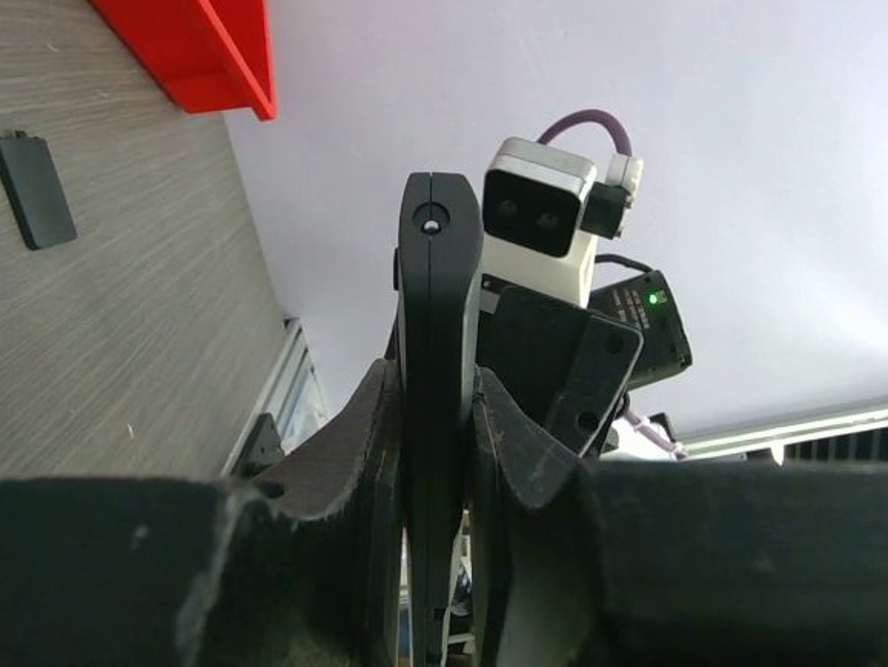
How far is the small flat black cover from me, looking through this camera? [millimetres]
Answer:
307
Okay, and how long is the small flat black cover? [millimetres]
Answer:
59
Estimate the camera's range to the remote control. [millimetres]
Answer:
96
